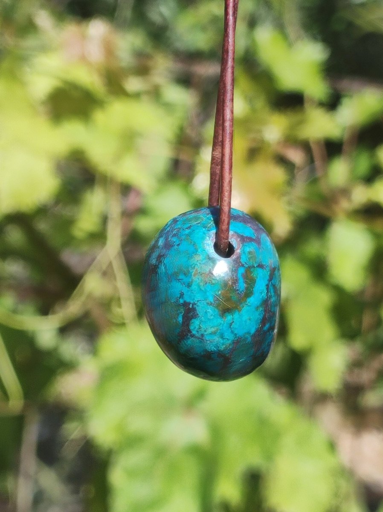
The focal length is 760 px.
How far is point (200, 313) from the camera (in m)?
0.131
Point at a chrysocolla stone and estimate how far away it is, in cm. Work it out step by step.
Location: (213, 295)
Opposite edges: (199, 209), (225, 379)
Apparent span = √((225 − 199)² + (379 − 209)²) = 172 px
Physical span ≈ 3.0 cm
Distance from the camera = focal length × physical span ÷ apparent span = 760 × 3.0 ÷ 172 = 13.3 cm
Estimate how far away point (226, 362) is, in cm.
13.4
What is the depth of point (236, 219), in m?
0.135
